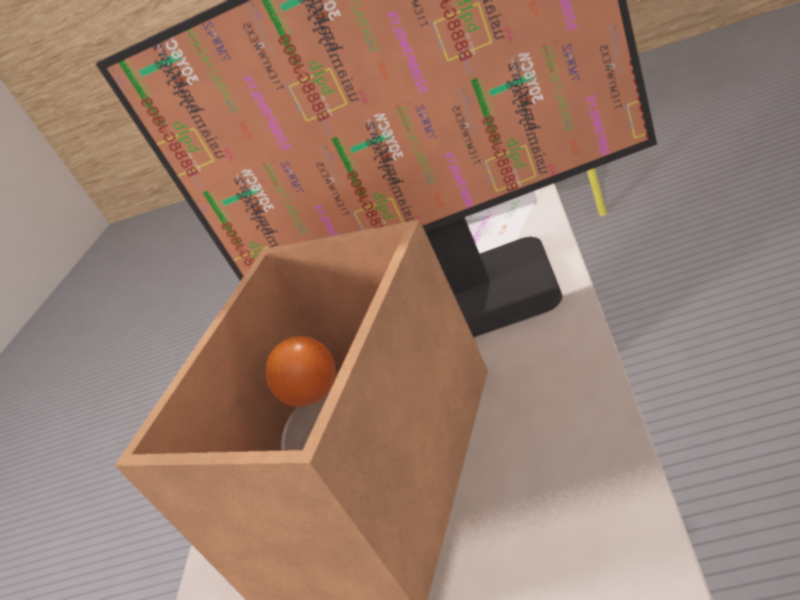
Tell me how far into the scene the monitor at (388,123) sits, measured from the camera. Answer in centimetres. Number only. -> 80.5
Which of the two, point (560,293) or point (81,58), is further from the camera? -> point (81,58)
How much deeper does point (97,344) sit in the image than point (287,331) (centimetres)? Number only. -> 259.7
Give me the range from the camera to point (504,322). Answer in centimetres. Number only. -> 87.5
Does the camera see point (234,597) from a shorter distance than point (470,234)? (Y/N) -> Y
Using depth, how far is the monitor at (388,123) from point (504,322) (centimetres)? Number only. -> 27.8
